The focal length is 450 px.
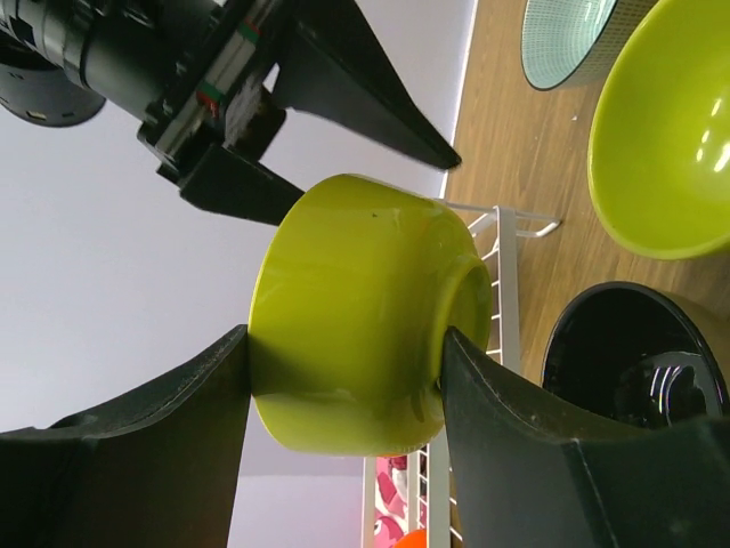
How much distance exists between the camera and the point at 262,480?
823mm

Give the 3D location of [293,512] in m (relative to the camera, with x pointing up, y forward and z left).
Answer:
(-0.401, 0.765, 0.128)

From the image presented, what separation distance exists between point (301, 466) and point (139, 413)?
0.83 meters

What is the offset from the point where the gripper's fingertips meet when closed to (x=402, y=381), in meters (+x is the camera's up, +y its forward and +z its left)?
(-0.010, -0.023, -0.016)

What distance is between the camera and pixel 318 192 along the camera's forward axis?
0.14 metres

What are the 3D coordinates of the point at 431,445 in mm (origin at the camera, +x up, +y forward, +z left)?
(-106, 283, -40)

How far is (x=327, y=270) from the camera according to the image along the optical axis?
127 mm

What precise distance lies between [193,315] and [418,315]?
2.119 feet

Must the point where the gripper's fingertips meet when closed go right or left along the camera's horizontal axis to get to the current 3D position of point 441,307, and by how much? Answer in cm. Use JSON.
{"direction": "right", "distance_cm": 2.8}

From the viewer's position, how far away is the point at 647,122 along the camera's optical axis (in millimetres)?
212

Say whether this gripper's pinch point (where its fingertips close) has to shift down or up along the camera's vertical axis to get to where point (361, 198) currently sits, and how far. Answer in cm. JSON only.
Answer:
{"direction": "up", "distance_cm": 4.4}

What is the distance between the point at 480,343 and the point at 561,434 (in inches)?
4.45

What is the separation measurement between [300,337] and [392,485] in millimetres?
613

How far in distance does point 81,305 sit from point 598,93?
2.355 ft

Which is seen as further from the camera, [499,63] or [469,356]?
[499,63]

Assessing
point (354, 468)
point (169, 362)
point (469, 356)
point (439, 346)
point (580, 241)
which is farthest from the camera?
point (354, 468)

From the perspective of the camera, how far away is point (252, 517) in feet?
2.44

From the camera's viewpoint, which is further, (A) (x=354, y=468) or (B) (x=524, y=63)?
(A) (x=354, y=468)

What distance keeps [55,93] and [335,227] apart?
17.5cm

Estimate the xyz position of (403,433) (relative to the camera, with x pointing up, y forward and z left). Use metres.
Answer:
(-0.046, 0.134, -0.011)

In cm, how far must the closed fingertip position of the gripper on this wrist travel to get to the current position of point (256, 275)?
57.1

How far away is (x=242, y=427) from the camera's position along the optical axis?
4.91 inches

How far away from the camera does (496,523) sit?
82mm

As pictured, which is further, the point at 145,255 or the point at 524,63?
the point at 145,255

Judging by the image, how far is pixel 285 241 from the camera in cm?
13.3

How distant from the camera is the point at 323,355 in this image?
0.12 metres

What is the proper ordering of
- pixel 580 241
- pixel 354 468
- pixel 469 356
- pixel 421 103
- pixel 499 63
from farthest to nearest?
pixel 354 468 → pixel 421 103 → pixel 499 63 → pixel 580 241 → pixel 469 356
